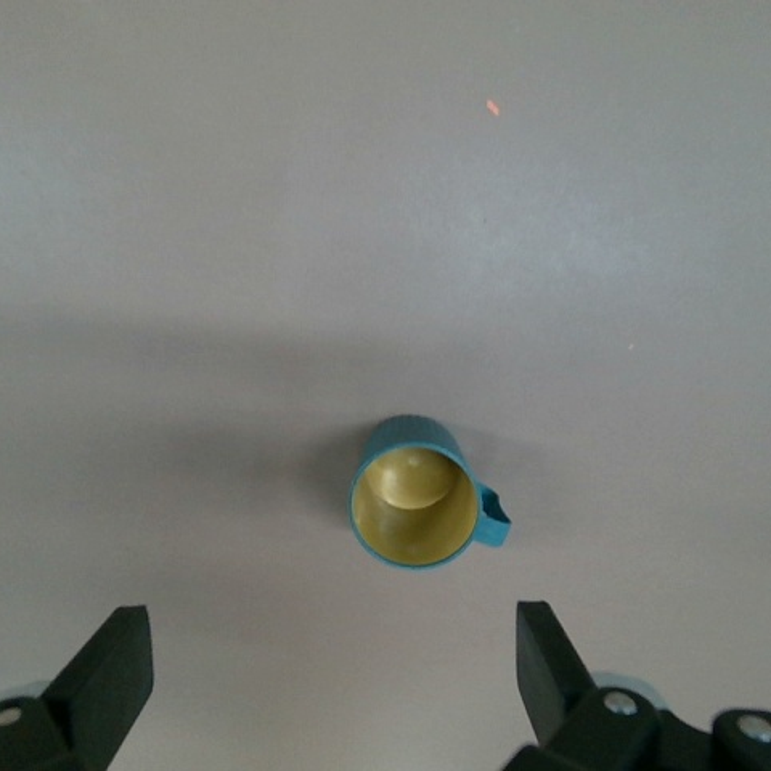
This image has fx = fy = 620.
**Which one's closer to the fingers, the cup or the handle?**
handle

